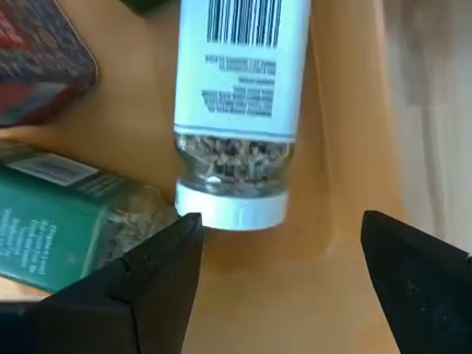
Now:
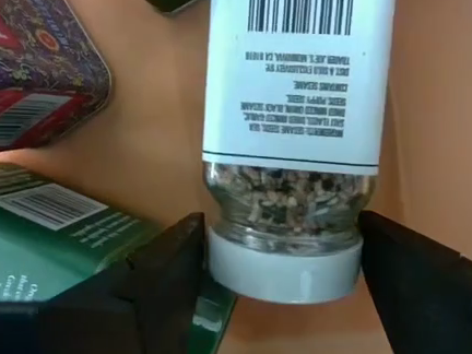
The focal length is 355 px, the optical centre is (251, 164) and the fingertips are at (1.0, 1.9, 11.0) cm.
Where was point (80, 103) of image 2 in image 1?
[74, 90]
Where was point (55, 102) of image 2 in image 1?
[55, 89]
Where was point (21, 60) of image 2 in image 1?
[36, 59]
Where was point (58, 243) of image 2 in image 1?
[68, 195]
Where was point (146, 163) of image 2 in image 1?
[128, 135]
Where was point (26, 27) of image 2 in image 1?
[33, 30]
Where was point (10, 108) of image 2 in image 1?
[24, 95]
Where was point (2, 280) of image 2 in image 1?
[27, 224]
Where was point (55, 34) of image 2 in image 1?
[52, 33]
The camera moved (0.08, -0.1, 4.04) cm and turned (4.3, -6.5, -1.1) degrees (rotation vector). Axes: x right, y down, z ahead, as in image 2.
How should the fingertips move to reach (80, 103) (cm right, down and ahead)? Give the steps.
Same point in image 1: (74, 90)
Lens distortion: small
Without the rotation = (74, 90) rotated by (-4.3, 6.5, 1.1) degrees = (125, 117)
Shift in x = 125 − 80 = 45 px
Pixels from centre = 125 − 251 = -126 px
Depth = (focal length × move right − pixels from centre × move ahead) / shift = (355 × 0.08 − (-126) × 4.04) / 45 = (28.4 − (-509.04)) / 45 = 537.44 / 45 = 11.9 cm
Right of the camera = (x − centre x) × depth / focal length = (80 − 251) × 11.9 / 355 = -5.7 cm
Down from the camera = (y − centre y) × depth / focal length = (103 − 164) × 11.9 / 355 = -2.0 cm
From the fingertips = (right, down, depth) − fingertips = (-5.7, -2.0, 11.9) − (1.0, 1.9, 11.0) = (-6.7, -3.9, 0.9) cm
If I closed now, would that point be between the fingertips? no
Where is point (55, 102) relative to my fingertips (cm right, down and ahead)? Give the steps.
Same point in image 1: (55, 89)
Lens distortion: small
Without the rotation = (55, 89) rotated by (-4.3, 6.5, 1.1) degrees = (108, 117)
Shift in x = 108 − 55 = 53 px
Pixels from centre = 108 − 251 = -143 px
Depth = (focal length × move right − pixels from centre × move ahead) / shift = (355 × 0.08 − (-143) × 4.04) / 53 = (28.4 − (-577.72)) / 53 = 606.12 / 53 = 11.4 cm
Right of the camera = (x − centre x) × depth / focal length = (55 − 251) × 11.4 / 355 = -6.3 cm
Down from the camera = (y − centre y) × depth / focal length = (102 − 164) × 11.4 / 355 = -2.0 cm
From the fingertips = (right, down, depth) − fingertips = (-6.3, -2.0, 11.4) − (1.0, 1.9, 11.0) = (-7.3, -3.9, 0.4) cm
If I closed now, would that point be between the fingertips? no
